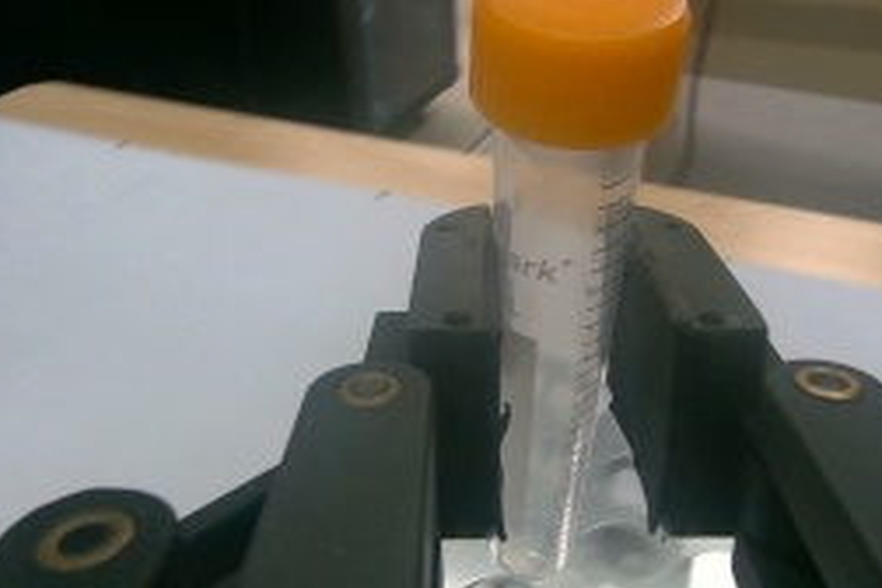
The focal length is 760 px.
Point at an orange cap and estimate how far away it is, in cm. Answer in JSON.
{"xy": [579, 12], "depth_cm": 6.6}
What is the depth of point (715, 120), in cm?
209.6
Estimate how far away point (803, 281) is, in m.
0.387
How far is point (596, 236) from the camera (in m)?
0.083
